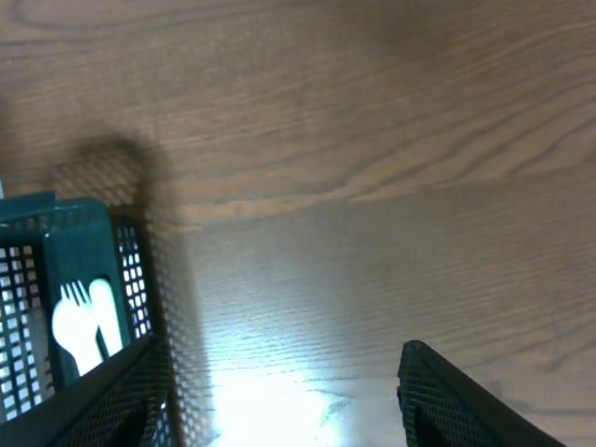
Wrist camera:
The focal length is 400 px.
(1) distance from fingertips to the fork at (x=73, y=312)? Roughly is fine.
Solution: That's about 35 centimeters.
(2) Give me the side offset to the black basket at (x=45, y=242), measured from the fingertips. Roughly is fine.
Solution: It's 23 centimeters to the left.
(3) Estimate the camera's range to the black basket at (x=45, y=242). Roughly is fine.
Solution: It's 39 centimeters away.
